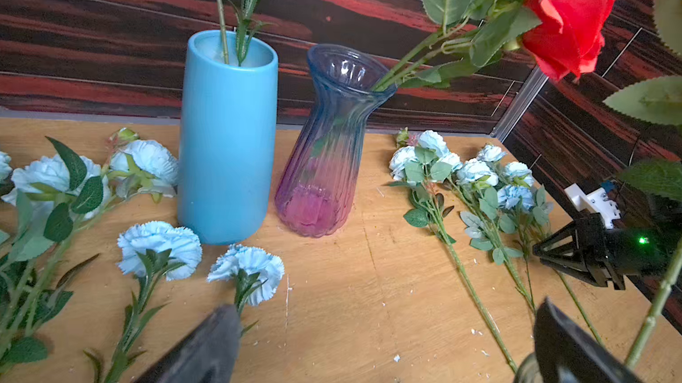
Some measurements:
**distance from fingertips to the red rose at [567, 15]? Answer in a sentence.**
Measured from the fingertips, the red rose at [567, 15] is 18.7 centimeters away.

